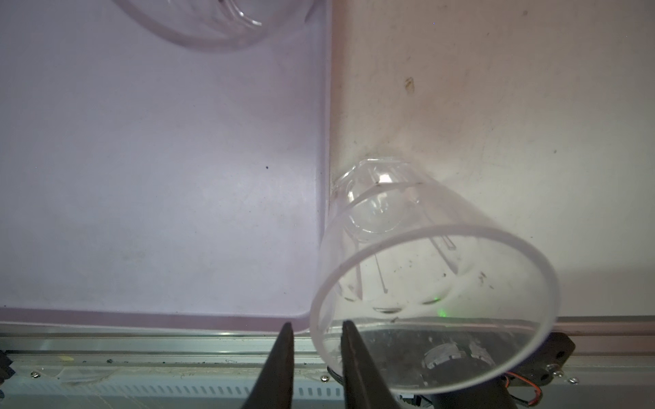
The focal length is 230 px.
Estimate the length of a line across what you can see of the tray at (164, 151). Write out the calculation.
Physical size ≈ 22.7 cm
Opposite edges: (162, 327), (164, 41)
Apparent size = √((164 - 162)² + (327 - 41)²) = 286 px
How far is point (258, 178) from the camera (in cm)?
15.6
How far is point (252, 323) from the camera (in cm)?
21.8
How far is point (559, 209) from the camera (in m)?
0.160
